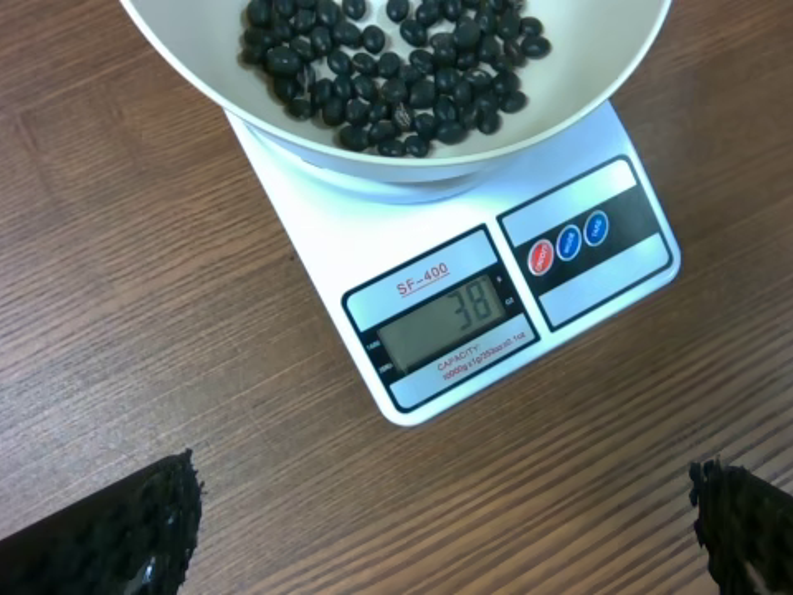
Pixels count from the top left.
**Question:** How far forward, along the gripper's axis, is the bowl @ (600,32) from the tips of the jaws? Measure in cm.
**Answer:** 13.6 centimetres.

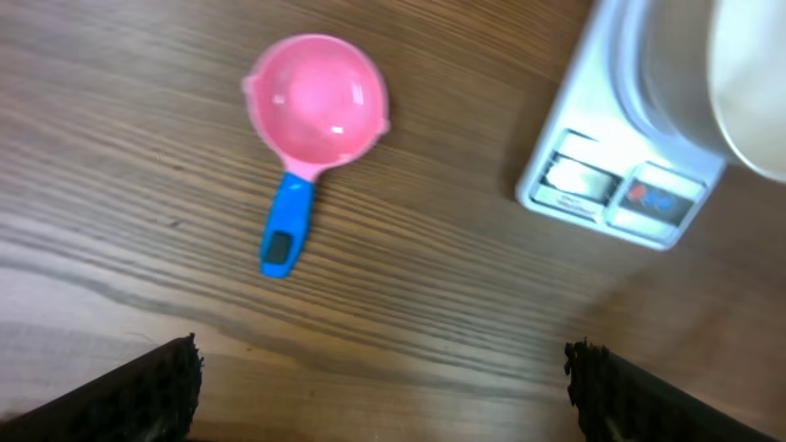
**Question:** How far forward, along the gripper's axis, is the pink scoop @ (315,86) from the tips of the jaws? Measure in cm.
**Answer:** 18.1 centimetres.

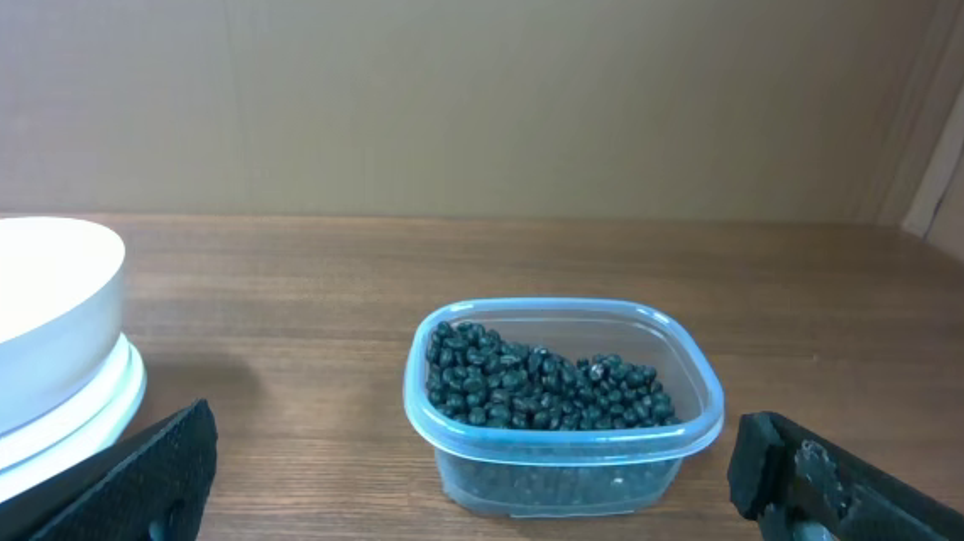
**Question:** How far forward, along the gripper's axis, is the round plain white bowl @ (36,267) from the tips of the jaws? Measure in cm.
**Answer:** 24.1 centimetres.

